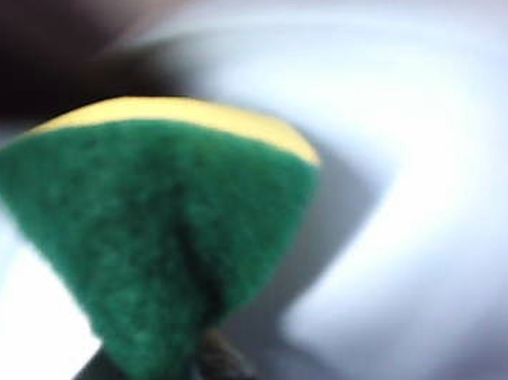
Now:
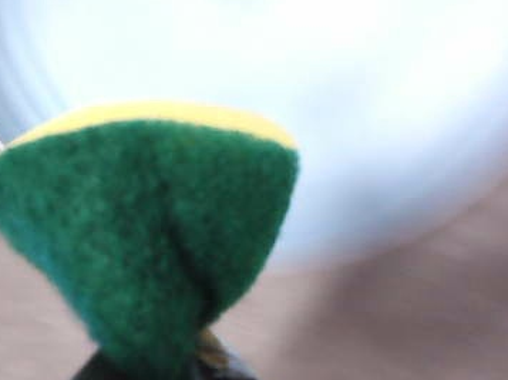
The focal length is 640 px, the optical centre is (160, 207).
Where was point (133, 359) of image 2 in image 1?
on the gripper
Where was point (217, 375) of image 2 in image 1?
on the gripper
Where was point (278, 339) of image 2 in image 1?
out of view
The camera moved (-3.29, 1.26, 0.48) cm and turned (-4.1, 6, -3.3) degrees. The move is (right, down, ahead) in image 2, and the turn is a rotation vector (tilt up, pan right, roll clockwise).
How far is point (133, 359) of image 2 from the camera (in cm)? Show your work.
Match in image 1: it moves with the camera, so can't triangulate
Depth by eye ≈ 10.4 cm
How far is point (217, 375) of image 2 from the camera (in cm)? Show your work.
Match in image 1: it moves with the camera, so can't triangulate
Depth by eye ≈ 10.3 cm
